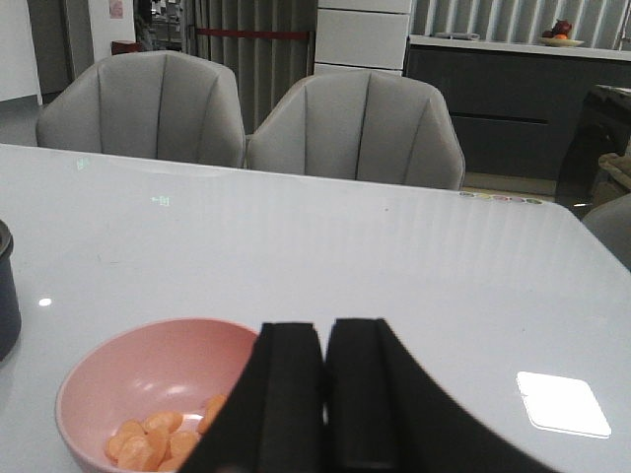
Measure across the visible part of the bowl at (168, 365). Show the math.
Physical size ≈ 13.7 cm
Opposite edges: (65, 441), (235, 323)
Size in pixels = √((235 − 65)² + (441 − 323)²) = 207 px
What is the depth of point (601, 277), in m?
0.60
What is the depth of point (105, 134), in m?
1.20
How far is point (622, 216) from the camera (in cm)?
72.5
